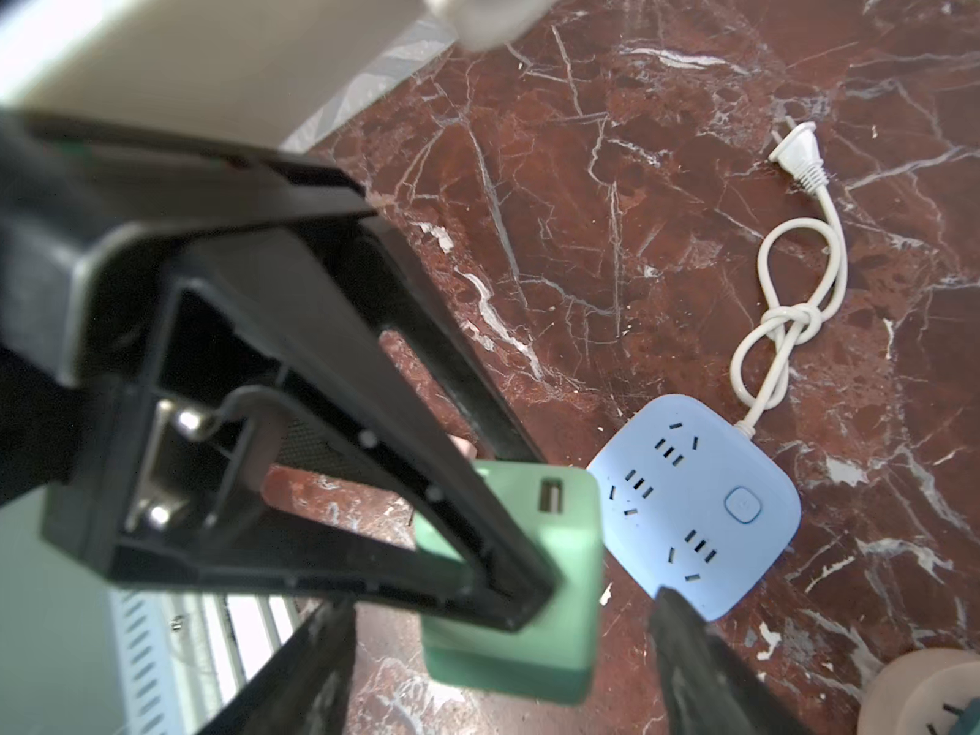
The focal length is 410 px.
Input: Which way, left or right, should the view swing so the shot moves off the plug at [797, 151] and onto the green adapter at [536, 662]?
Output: left
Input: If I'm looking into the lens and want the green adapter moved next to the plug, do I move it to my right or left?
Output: left
